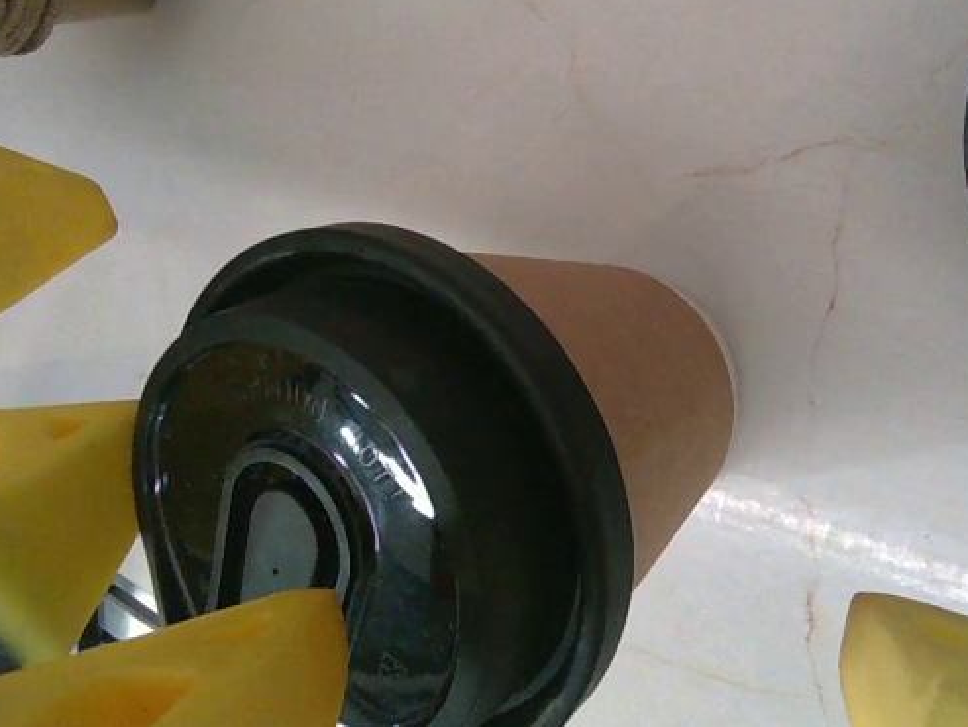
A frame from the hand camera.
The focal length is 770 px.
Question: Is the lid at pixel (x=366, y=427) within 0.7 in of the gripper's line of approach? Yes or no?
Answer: No

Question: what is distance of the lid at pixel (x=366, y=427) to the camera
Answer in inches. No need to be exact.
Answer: I'd estimate 4 in.

